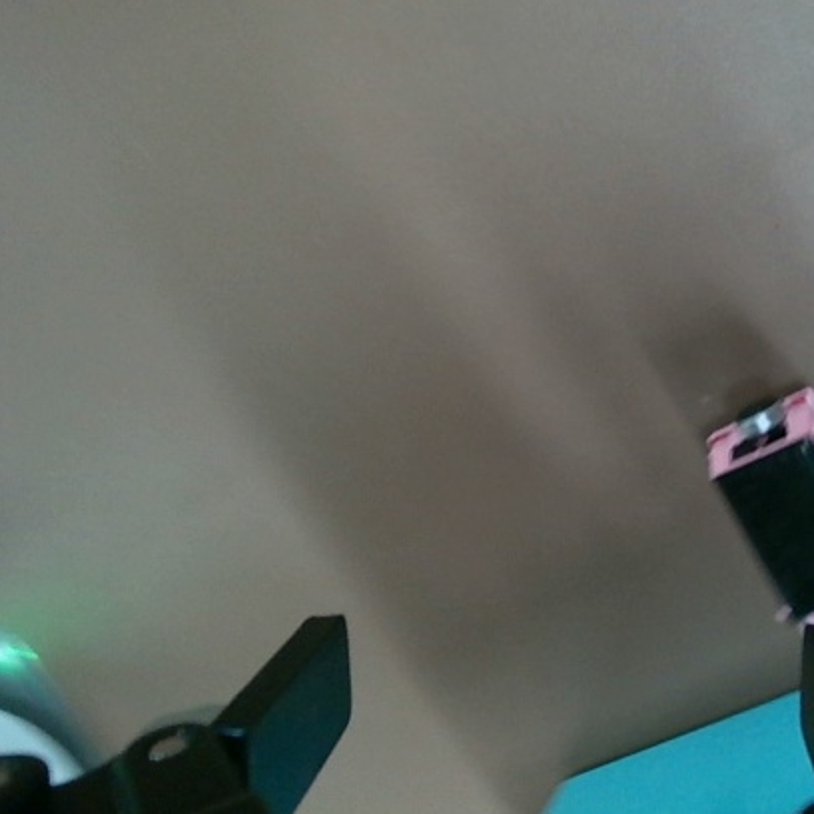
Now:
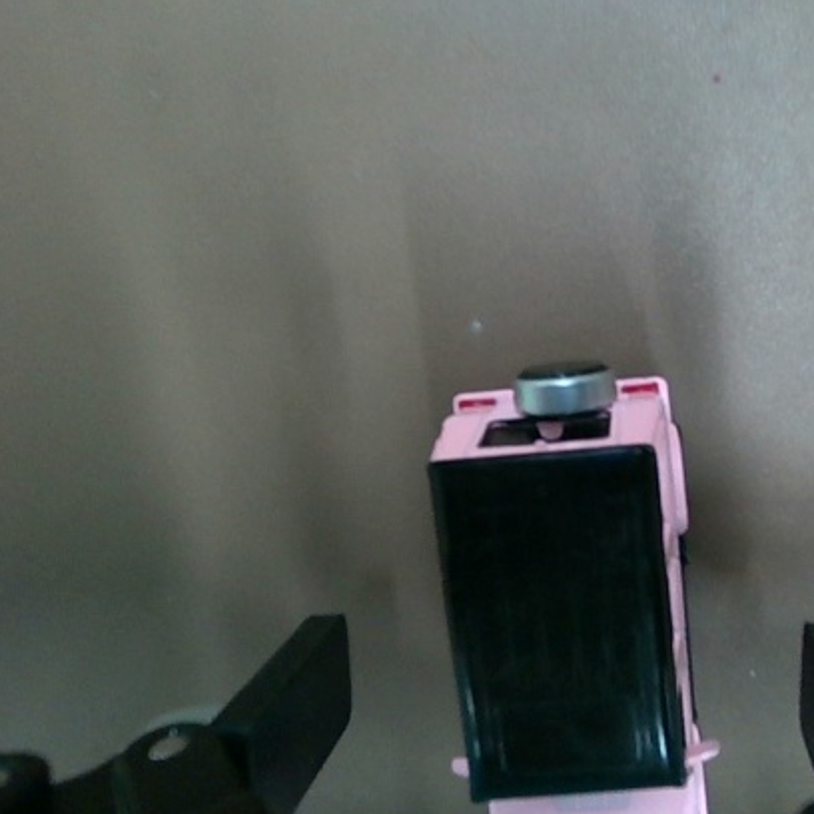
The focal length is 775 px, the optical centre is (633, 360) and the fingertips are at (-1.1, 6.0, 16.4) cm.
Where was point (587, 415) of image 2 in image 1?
[775, 429]
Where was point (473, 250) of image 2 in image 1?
[688, 360]
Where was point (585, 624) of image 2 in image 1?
[810, 530]
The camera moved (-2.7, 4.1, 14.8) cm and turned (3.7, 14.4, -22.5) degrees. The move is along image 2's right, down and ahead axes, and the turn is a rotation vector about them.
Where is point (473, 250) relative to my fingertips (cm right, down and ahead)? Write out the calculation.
In image 1: (688, 360)
Lens distortion: small
Without the rotation = (688, 360) rotated by (-3.7, -14.4, 22.5) degrees = (482, 392)
Disparity in y = 392 - 250 = 142 px
Pixels from centre = 392 - 360 = 32 px
Depth = (focal length · move down - pixels from centre · move ahead) / disparity = (775 · 4.1 - 32 · 14.8) / 142 = (3177.5 - 473.6) / 142 = 2703.9 / 142 = 19.0 cm
Right of the camera = (x - centre x) · depth / focal length = (473 - 633) · 19.0 / 775 = -3.9 cm
Down from the camera = (y - centre y) · depth / focal length = (250 - 360) · 19.0 / 775 = -2.7 cm
Offset = (right, down, depth) - fingertips = (-3.9, -2.7, 19.0) - (-1.1, 6.0, 16.4) = (-2.8, -8.7, 2.6) cm
Is that point where the fingertips would close? no
